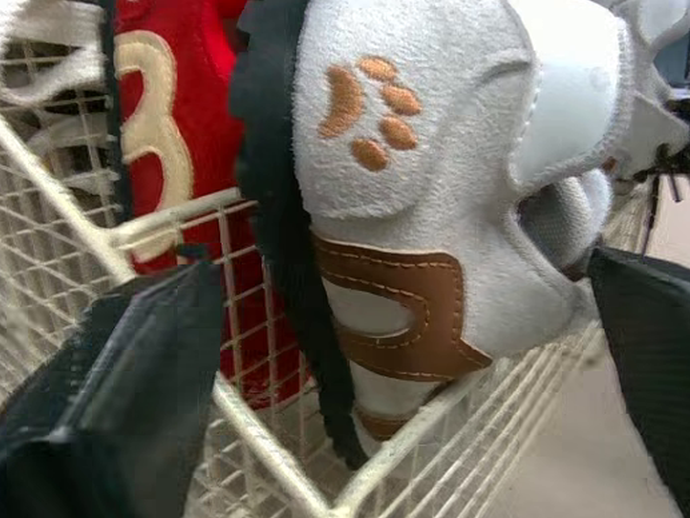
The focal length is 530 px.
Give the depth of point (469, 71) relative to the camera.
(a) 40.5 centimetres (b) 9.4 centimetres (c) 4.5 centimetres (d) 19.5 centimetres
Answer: b
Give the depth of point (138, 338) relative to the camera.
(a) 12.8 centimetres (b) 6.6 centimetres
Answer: b
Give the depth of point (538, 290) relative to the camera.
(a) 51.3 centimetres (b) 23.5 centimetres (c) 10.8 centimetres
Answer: c
